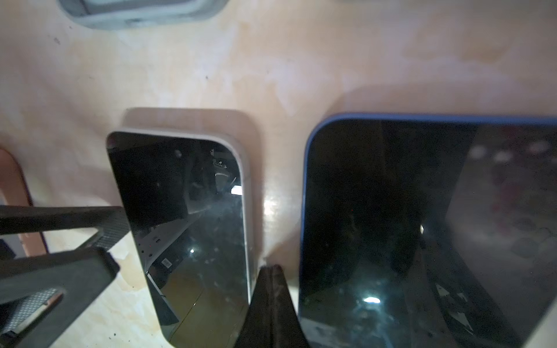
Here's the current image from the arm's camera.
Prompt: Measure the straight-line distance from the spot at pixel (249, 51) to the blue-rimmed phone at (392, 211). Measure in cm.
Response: about 6.8 cm

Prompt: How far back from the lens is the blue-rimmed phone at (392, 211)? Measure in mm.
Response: about 61 mm

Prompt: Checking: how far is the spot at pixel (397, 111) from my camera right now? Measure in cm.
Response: about 6.0 cm

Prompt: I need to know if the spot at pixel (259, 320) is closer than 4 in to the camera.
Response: yes

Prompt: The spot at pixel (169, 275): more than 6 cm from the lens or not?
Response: yes

